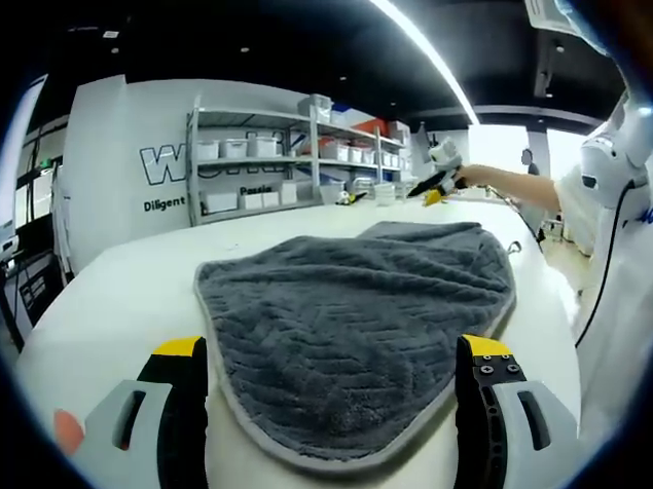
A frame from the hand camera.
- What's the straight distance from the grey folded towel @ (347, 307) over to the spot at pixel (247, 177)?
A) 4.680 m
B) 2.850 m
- B) 2.850 m
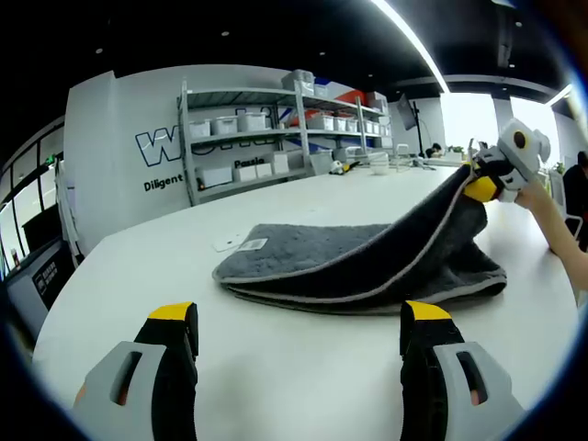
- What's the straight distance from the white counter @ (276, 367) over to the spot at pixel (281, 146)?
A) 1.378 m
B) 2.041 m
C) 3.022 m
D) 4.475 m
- C) 3.022 m
